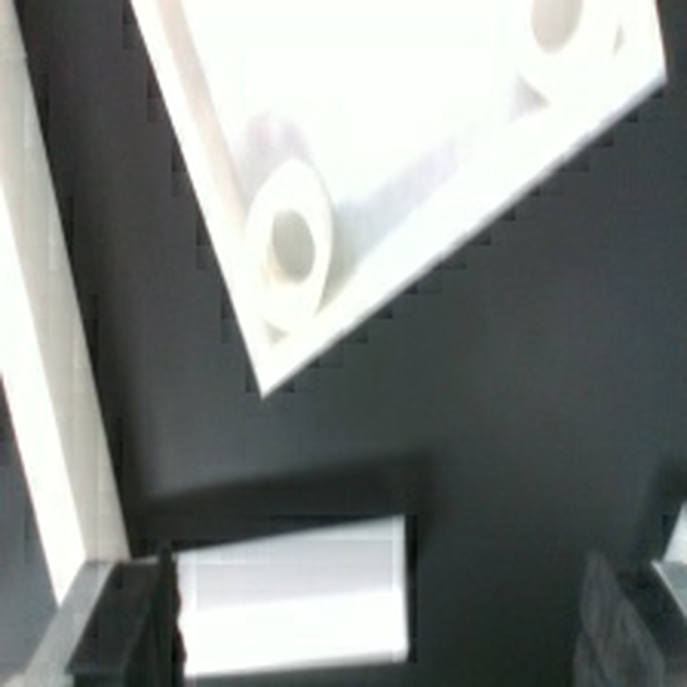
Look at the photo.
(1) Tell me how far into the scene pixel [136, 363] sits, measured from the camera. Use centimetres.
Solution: 24.0 centimetres
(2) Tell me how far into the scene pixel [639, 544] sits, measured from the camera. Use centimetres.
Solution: 23.6 centimetres
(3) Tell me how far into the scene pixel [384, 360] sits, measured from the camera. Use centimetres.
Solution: 22.8 centimetres
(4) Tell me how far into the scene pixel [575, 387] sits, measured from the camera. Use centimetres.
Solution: 22.3 centimetres
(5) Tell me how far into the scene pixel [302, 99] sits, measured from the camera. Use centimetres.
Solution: 20.6 centimetres
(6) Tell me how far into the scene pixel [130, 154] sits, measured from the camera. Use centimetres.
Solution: 21.8 centimetres
